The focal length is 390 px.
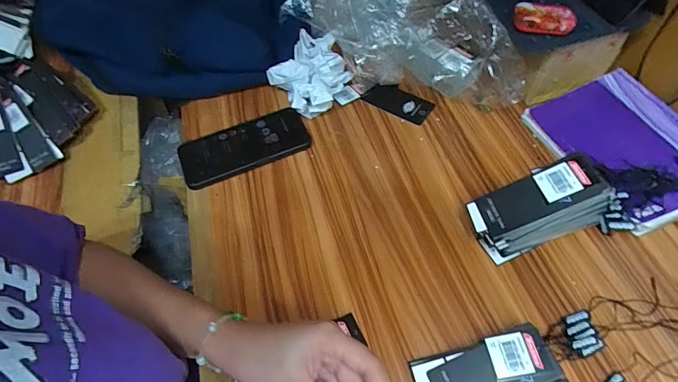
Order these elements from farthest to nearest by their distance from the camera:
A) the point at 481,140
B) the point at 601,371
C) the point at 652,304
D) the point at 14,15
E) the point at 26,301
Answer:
the point at 14,15 → the point at 481,140 → the point at 652,304 → the point at 601,371 → the point at 26,301

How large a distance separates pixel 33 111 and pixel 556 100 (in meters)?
0.72

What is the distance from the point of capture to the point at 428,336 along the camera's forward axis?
390mm

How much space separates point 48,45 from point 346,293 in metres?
0.63

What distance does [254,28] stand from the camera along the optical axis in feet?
1.91

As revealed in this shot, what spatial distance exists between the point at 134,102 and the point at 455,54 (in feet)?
1.57

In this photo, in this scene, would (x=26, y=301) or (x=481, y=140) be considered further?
(x=481, y=140)

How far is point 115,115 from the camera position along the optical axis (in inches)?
22.72

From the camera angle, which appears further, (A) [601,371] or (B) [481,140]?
(B) [481,140]

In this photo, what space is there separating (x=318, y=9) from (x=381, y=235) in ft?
1.08

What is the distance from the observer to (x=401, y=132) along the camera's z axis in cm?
54.7

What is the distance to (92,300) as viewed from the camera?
0.845 ft

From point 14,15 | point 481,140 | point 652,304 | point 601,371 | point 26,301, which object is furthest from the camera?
point 14,15

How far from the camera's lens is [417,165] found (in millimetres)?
525

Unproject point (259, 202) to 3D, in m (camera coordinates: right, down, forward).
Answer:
(-0.098, 0.014, 0.489)

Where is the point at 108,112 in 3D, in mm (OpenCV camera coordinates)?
(-339, -115, 579)

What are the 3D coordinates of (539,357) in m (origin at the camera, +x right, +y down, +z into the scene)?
(0.180, 0.150, 0.353)

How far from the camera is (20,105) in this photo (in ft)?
1.73

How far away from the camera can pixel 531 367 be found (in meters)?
0.35

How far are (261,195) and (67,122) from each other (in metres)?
0.30

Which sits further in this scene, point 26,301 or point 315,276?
point 315,276

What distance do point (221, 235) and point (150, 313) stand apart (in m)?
0.16

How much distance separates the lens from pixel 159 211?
594 millimetres
